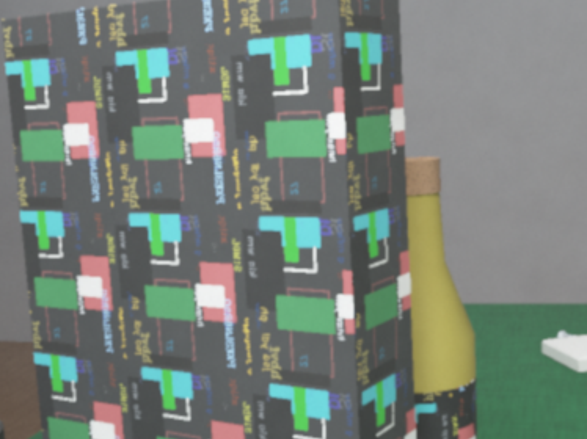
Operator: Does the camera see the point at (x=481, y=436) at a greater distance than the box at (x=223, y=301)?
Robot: Yes.
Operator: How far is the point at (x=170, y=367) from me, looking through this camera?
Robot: 47 cm.
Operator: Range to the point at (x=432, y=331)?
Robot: 49 cm.
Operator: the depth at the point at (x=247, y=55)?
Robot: 43 cm.
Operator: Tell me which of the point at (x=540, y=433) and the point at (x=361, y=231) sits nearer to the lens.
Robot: The point at (x=361, y=231).
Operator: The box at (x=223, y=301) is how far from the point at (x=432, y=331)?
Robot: 11 cm.
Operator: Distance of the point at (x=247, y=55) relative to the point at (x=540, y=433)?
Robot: 45 cm.
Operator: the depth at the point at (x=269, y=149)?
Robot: 43 cm.
